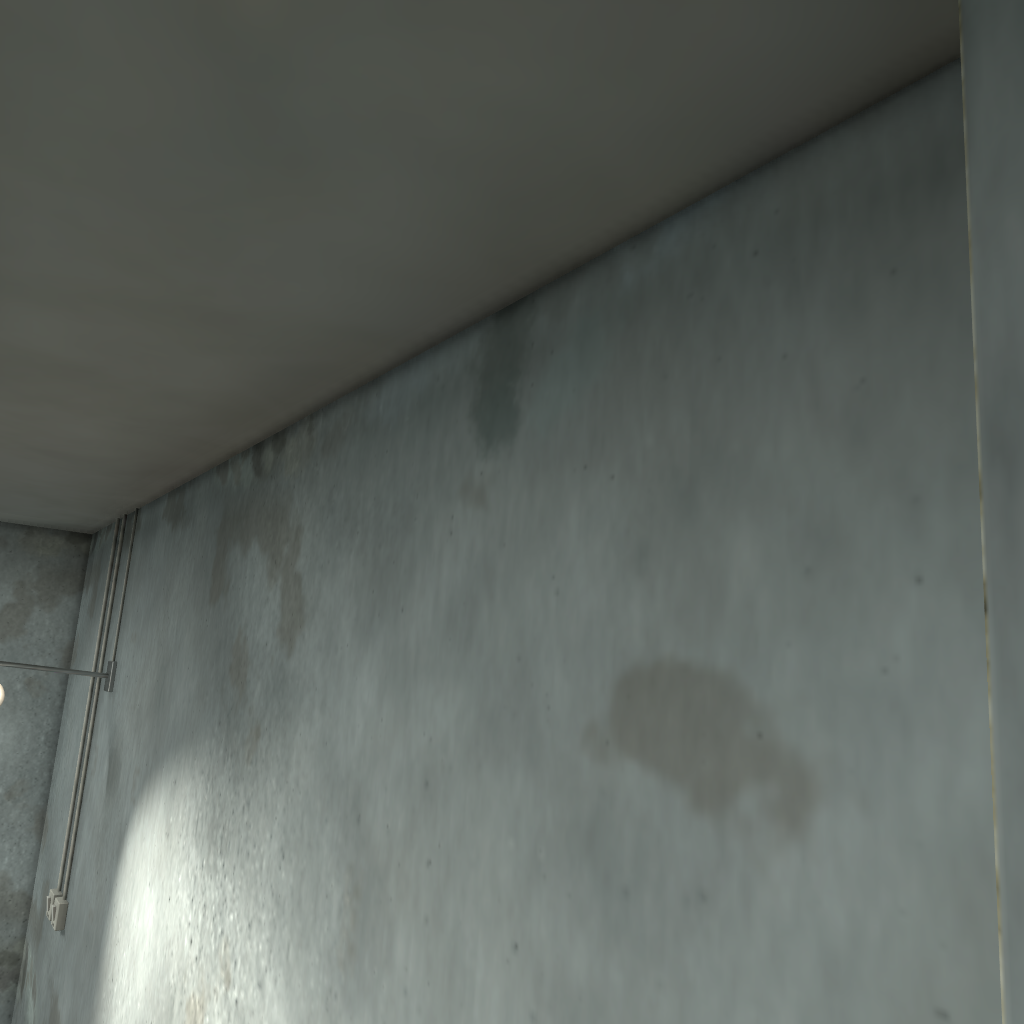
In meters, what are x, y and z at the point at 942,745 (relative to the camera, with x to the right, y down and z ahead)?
(0.297, 0.161, 0.584)

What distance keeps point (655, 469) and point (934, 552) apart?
30.6 centimetres

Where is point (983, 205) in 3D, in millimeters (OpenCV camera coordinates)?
(268, -174, 481)

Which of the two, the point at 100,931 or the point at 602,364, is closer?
the point at 602,364

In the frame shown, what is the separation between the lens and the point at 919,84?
2.253 feet

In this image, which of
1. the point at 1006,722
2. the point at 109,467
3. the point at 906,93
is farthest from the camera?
the point at 109,467

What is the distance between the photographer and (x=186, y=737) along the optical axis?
6.648 ft

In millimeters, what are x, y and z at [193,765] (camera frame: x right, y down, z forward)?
(-731, 581, 1945)

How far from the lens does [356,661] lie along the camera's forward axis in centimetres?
134.8

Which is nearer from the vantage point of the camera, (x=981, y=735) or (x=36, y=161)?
(x=981, y=735)

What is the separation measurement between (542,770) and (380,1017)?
0.47 metres

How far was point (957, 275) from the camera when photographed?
2.076 feet

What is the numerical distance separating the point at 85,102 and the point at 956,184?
758 millimetres

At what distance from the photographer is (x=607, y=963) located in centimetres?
80.3

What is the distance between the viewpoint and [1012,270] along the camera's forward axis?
0.46 meters

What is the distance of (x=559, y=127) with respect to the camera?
0.78 m

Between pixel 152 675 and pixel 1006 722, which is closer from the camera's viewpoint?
pixel 1006 722

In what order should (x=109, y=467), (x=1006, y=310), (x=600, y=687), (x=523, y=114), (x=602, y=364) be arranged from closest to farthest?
(x=1006, y=310), (x=523, y=114), (x=600, y=687), (x=602, y=364), (x=109, y=467)

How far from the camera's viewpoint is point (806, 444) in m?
0.72

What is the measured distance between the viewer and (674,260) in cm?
89.3

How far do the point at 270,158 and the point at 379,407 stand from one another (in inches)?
24.11

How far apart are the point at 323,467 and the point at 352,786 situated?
60.2cm

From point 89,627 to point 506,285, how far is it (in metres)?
2.87
